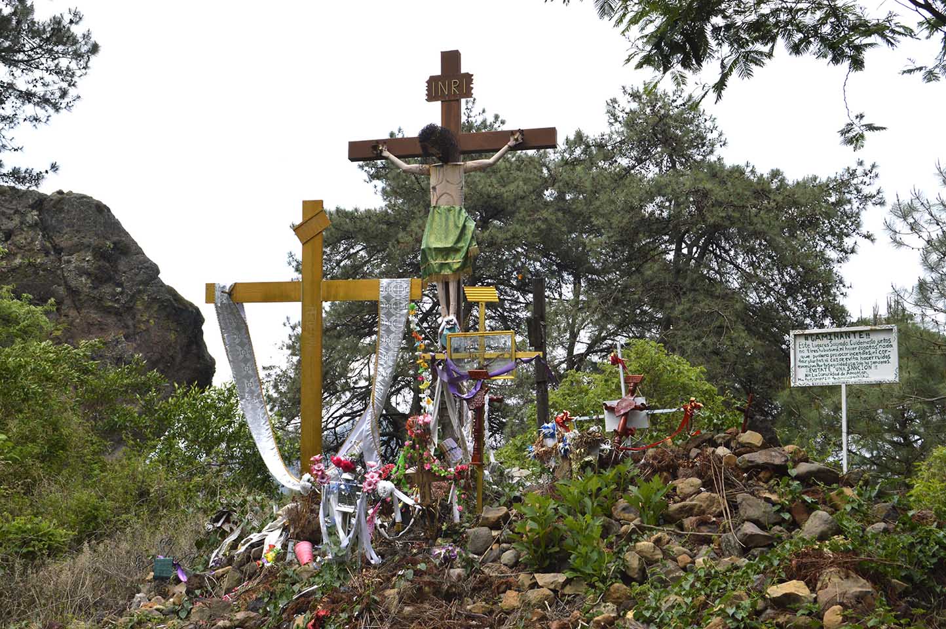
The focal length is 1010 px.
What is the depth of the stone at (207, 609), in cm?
703.5
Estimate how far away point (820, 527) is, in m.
6.383
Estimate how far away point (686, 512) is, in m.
6.965
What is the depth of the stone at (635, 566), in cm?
625.4
